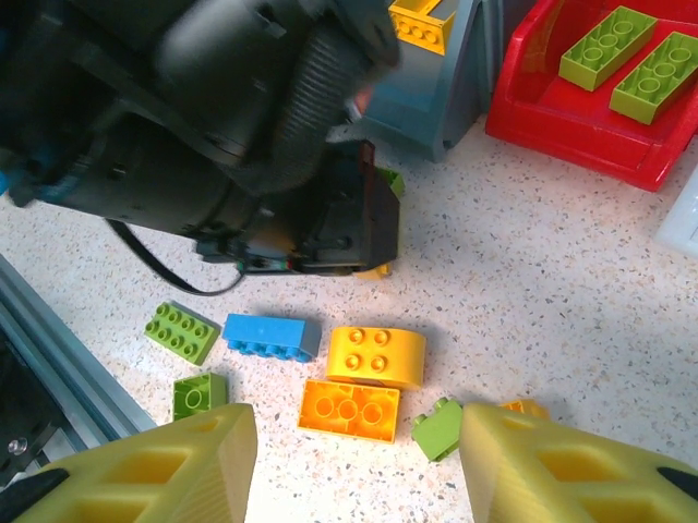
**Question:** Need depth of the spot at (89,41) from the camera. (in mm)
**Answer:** 95 mm.

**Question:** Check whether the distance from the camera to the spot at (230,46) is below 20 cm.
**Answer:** Yes.

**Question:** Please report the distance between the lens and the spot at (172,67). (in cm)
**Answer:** 10.4 cm.

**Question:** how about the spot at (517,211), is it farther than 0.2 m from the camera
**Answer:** Yes.

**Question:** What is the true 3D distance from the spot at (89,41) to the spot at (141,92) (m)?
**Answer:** 0.014 m.

